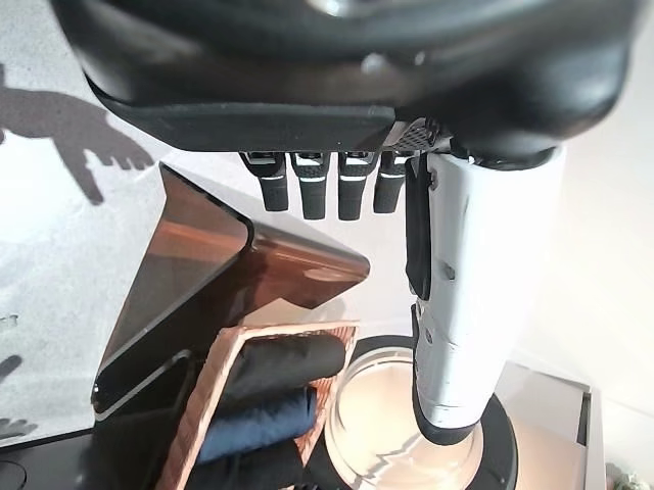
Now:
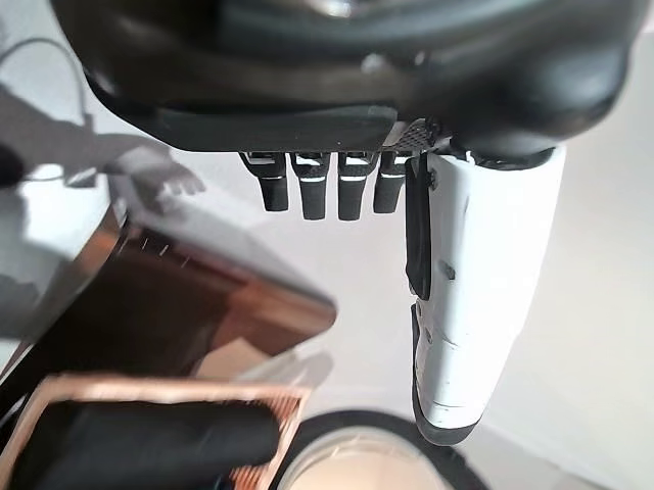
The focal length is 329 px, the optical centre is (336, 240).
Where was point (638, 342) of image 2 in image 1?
[597, 263]
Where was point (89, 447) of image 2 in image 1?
[252, 367]
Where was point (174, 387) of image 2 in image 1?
[289, 326]
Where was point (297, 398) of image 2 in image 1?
[353, 326]
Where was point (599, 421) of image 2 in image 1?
[562, 328]
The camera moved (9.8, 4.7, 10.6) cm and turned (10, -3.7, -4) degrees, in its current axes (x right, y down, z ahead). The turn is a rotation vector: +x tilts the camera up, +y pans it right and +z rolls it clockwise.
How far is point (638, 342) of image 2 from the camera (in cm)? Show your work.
Same point in image 1: (597, 263)
Lens distortion: small
Without the rotation = (597, 263) rotated by (-10, 3.7, 4) degrees = (639, 346)
Shift in y = 346 - 342 = 4 px, too small to triangulate
Depth ~ 126.0 cm
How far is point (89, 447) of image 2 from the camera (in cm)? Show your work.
Same point in image 1: (252, 367)
Lens distortion: small
Without the rotation = (252, 367) rotated by (-10, 3.7, 4) degrees = (257, 430)
Shift in x = 257 - 89 = 168 px
Pixels from centre = 257 - 336 = -79 px
Depth = (focal length * move right - pixels from centre * move ahead) / shift = (329 * 9.8 - (-79) * 10.6) / 168 = (3224.2 - (-837.4)) / 168 = 4061.6 / 168 = 24.2 cm
